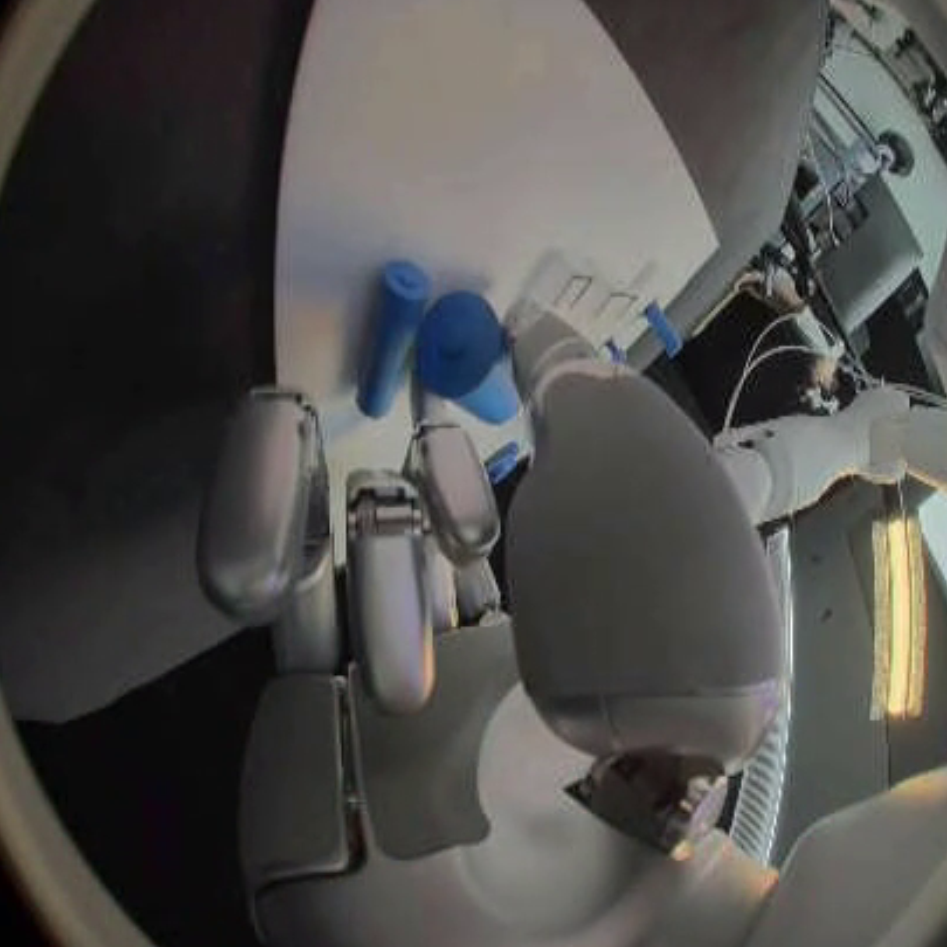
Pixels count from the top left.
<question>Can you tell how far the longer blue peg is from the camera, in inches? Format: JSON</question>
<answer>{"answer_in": 3.4}</answer>
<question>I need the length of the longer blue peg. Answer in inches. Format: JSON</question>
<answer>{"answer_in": 1.9}</answer>
